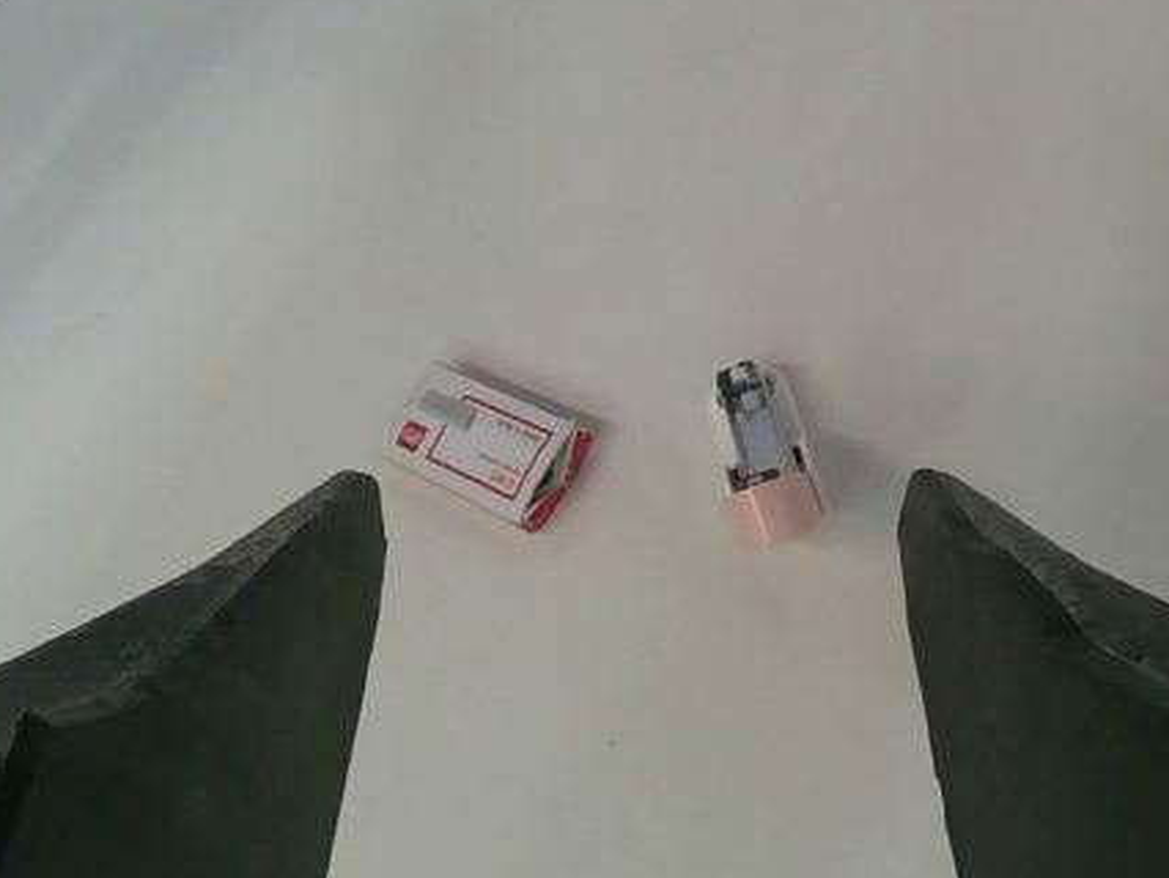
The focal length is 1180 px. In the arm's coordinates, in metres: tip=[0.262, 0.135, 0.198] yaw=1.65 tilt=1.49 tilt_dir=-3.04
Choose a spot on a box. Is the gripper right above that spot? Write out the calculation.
Box: pixel (487, 445)
Where the gripper would land: (902, 828)
Error right in the image ≈ -0.121 m
Error up in the image ≈ 0.129 m
Image right, in the arm's axes = (cos(yaw), sin(yaw)) = (cos(1.65), sin(1.65)) = (-0.079, 0.997)
Image up, in the arm's axes = (-sin(yaw), cos(yaw)) = (-0.997, -0.079)
Move = error right · image right + error up · image up = -0.121 · (-0.079, 0.997) + 0.129 · (-0.997, -0.079) = (-0.119, -0.131) m
Target = tip + move = (0.262, 0.135) + (-0.119, -0.131) = (0.143, 0.004) m
Length of the move = √((-0.119)² + (-0.131)²) = 0.177 m
Lined up (within 0.02 m)? 0.177 ≥ 0.02, so no
